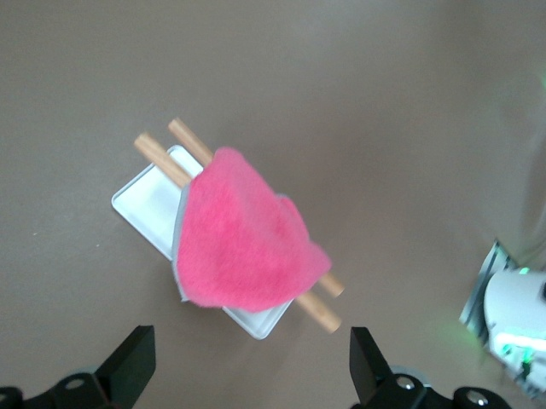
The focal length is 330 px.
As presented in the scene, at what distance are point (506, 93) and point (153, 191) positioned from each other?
2.721 ft

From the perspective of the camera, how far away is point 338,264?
0.471 meters

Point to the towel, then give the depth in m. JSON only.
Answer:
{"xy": [243, 243], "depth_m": 0.268}

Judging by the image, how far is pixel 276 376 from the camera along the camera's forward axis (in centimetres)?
39.9

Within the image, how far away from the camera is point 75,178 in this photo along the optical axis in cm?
35.0

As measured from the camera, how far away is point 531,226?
70.4 cm

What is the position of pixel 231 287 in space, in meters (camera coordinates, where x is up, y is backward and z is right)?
(-0.063, -0.264, -0.035)

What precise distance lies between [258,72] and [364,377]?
1.461 feet

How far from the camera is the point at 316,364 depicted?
1.390 feet

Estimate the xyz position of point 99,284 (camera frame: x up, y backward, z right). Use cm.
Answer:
(-7.8, -33.9, -18.2)

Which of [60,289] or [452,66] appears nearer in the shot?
[60,289]

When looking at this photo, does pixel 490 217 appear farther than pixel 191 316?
Yes

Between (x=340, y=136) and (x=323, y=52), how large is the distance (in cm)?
14.9

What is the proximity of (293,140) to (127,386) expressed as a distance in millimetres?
404

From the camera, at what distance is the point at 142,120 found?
0.393m

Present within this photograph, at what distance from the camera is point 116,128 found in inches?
14.90

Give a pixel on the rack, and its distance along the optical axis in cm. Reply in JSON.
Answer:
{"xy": [148, 199], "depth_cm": 37.4}

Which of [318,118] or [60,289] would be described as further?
[318,118]

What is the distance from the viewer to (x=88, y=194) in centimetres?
35.1
